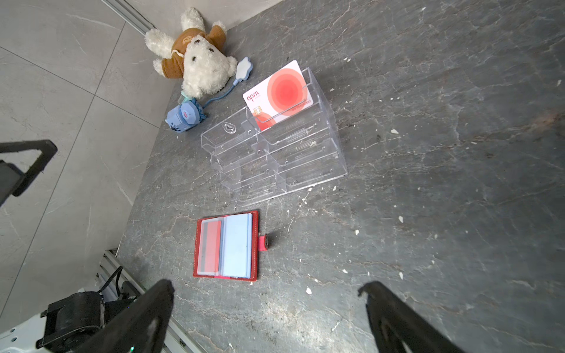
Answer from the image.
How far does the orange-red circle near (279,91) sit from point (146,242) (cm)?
roughly 51.3 centimeters
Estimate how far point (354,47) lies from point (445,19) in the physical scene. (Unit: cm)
roughly 11.3 centimeters
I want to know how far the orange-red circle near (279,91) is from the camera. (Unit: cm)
roughly 26.6 centimeters
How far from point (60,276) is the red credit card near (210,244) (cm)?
roughly 58.4 centimeters
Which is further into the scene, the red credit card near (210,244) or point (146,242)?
point (146,242)
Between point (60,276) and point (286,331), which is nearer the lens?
point (286,331)
